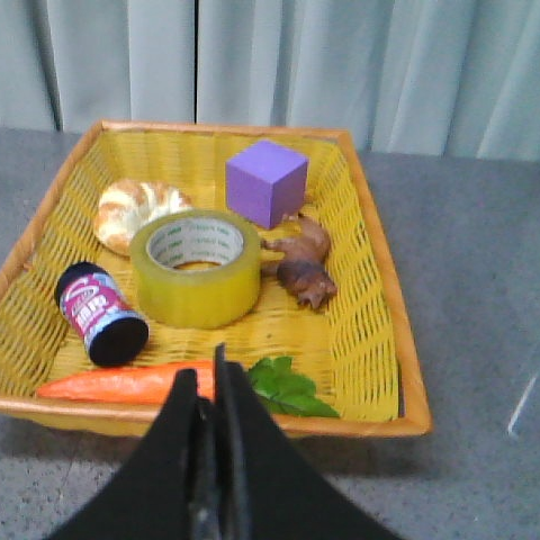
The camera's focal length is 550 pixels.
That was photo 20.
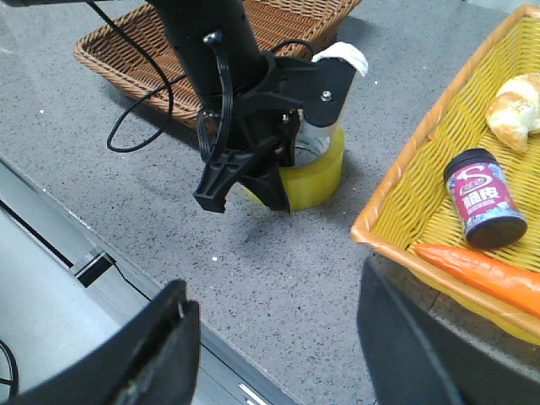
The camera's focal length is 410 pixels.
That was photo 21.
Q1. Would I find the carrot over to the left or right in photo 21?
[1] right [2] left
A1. 1

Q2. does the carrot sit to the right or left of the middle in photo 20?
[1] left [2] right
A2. 1

